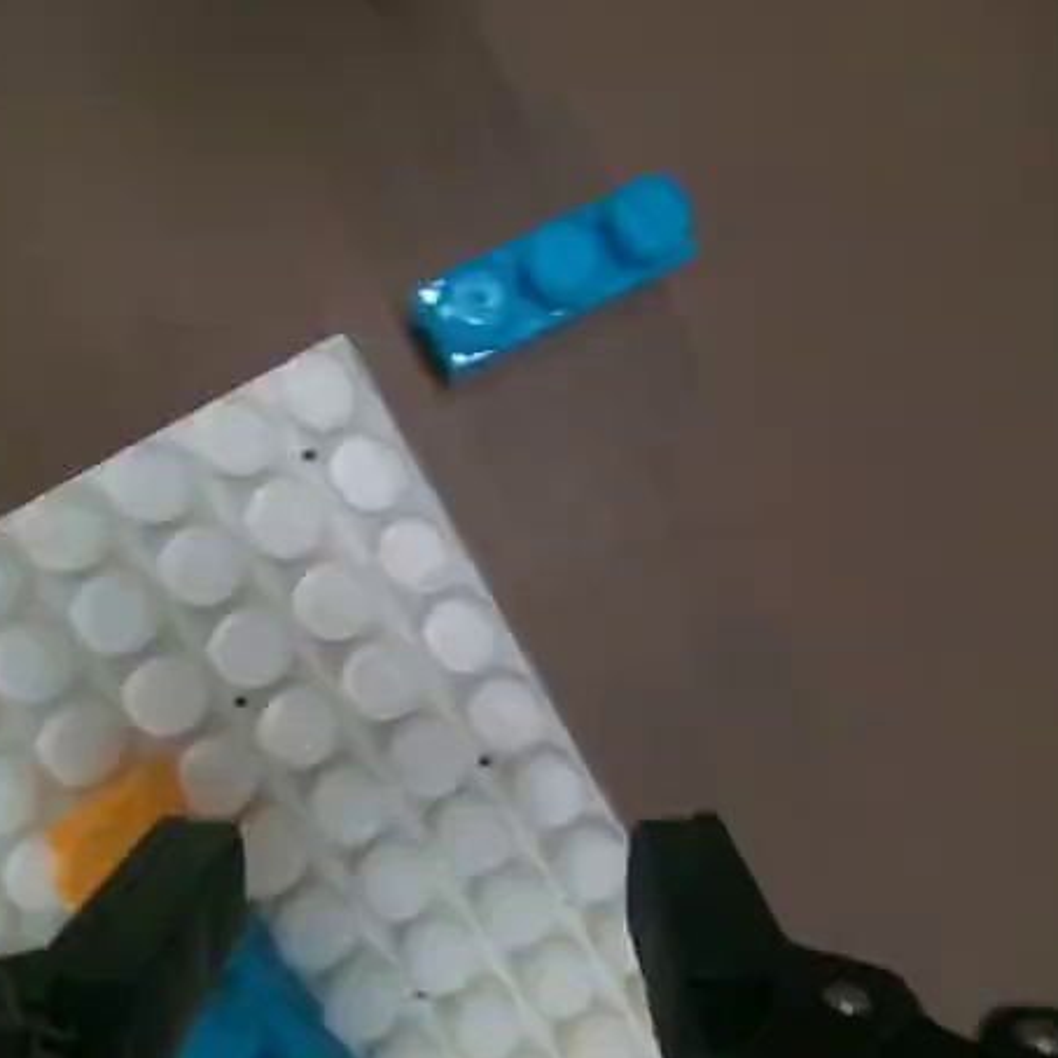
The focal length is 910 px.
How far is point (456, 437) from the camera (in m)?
0.338
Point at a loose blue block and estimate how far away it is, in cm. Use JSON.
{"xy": [557, 269], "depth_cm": 28.5}
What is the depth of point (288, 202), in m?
0.324
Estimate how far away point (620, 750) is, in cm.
35.4
